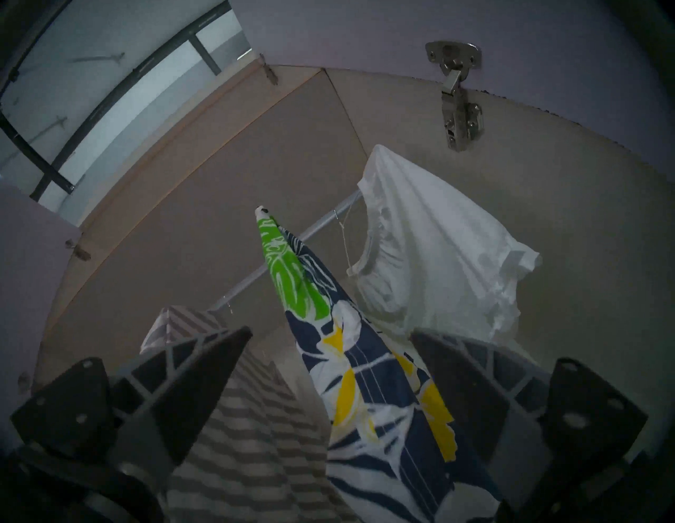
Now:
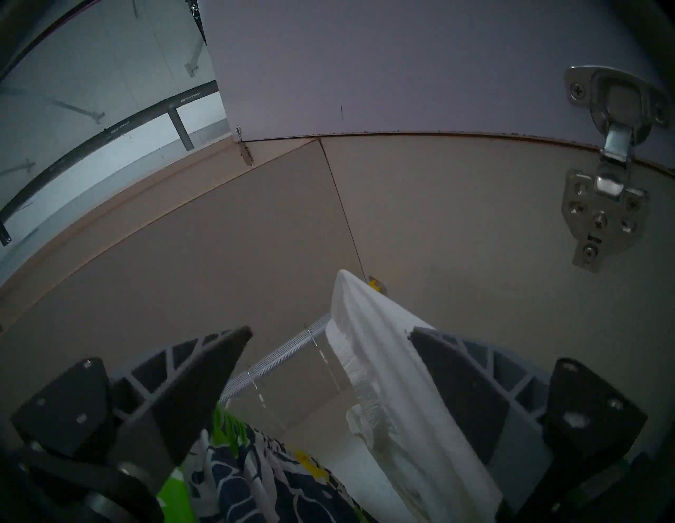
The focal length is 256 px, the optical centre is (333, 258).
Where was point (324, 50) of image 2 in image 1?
[316, 14]
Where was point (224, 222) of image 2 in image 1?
[267, 140]
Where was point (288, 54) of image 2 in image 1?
[292, 11]
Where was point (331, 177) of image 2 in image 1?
[337, 96]
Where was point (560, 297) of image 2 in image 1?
[459, 169]
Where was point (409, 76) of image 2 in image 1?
[363, 40]
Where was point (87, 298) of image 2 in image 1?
[190, 200]
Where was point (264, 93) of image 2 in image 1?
[280, 32]
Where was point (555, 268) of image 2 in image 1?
[452, 151]
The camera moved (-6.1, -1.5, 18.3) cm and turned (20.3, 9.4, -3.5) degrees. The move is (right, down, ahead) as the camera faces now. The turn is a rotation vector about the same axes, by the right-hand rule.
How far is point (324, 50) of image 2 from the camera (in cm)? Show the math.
In image 1: (316, 14)
Lens distortion: too large to triangulate
Estimated depth ~ 24.2 cm
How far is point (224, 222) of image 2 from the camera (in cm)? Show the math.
In image 1: (267, 140)
Lens distortion: small
Corrected for the turn = (267, 140) rotated by (-20.3, -9.4, 3.5) degrees = (233, 230)
Disparity in x = 233 - 224 = 9 px, too small to triangulate
Estimated depth ~ 31.6 cm
